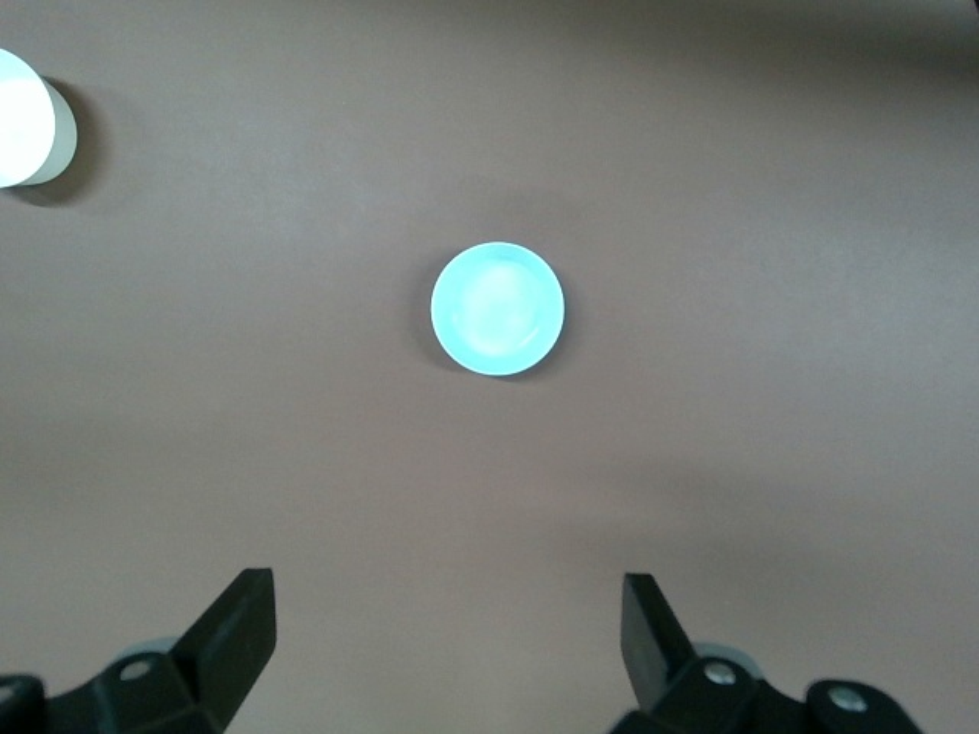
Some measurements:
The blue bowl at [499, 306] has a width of 12.3 centimeters.
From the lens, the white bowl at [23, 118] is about 53.0 centimeters away.
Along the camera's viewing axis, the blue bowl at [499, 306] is 57.3 centimeters out.
